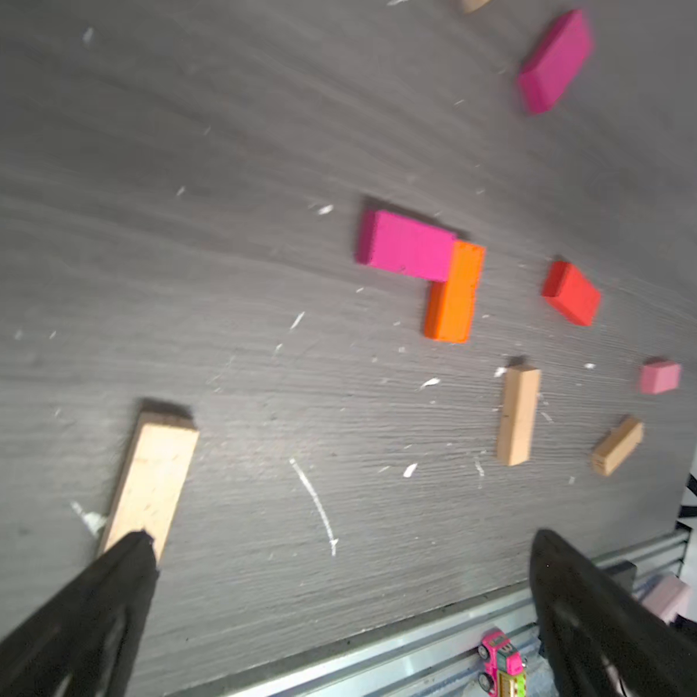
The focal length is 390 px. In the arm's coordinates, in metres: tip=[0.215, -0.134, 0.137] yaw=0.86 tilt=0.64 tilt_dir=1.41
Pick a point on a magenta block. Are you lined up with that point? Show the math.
Magenta block: at (556, 61)
Spot straight below the gripper: (205, 410)
Offset right in the picture ≈ 0.231 m
Offset up in the picture ≈ 0.193 m
Picture right, in the arm's axes = (cos(yaw), sin(yaw)) = (cos(0.86), sin(0.86)) = (0.652, 0.758)
Picture up, in the arm's axes = (-sin(yaw), cos(yaw)) = (-0.758, 0.652)
Move = offset right * picture right + offset up * picture up = 0.231 * (0.652, 0.758) + 0.193 * (-0.758, 0.652) = (0.004, 0.301) m
New position = tip + move = (0.215, -0.134) + (0.004, 0.301) = (0.219, 0.167) m
Distance to move = sqrt(0.004^2 + 0.301^2) = 0.301 m
Lined up (within 0.02 m)? 0.301 >= 0.02, so no
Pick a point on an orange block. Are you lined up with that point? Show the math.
Orange block: at (451, 306)
Spot straight below the gripper: (205, 410)
Offset right in the picture ≈ 0.151 m
Offset up in the picture ≈ 0.043 m
Picture right, in the arm's axes = (cos(yaw), sin(yaw)) = (cos(0.86), sin(0.86)) = (0.652, 0.758)
Picture up, in the arm's axes = (-sin(yaw), cos(yaw)) = (-0.758, 0.652)
Move = offset right * picture right + offset up * picture up = 0.151 * (0.652, 0.758) + 0.043 * (-0.758, 0.652) = (0.066, 0.142) m
New position = tip + move = (0.215, -0.134) + (0.066, 0.142) = (0.281, 0.008) m
Distance to move = sqrt(0.066^2 + 0.142^2) = 0.157 m
Lined up (within 0.02 m)? 0.157 >= 0.02, so no
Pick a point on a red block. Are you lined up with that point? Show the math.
Red block: at (571, 294)
Spot straight below the gripper: (205, 410)
Offset right in the picture ≈ 0.289 m
Offset up in the picture ≈ 0.046 m
Picture right, in the arm's axes = (cos(yaw), sin(yaw)) = (cos(0.86), sin(0.86)) = (0.652, 0.758)
Picture up, in the arm's axes = (-sin(yaw), cos(yaw)) = (-0.758, 0.652)
Move = offset right * picture right + offset up * picture up = 0.289 * (0.652, 0.758) + 0.046 * (-0.758, 0.652) = (0.154, 0.249) m
New position = tip + move = (0.215, -0.134) + (0.154, 0.249) = (0.369, 0.115) m
Distance to move = sqrt(0.154^2 + 0.249^2) = 0.293 m
Lined up (within 0.02 m)? 0.293 >= 0.02, so no
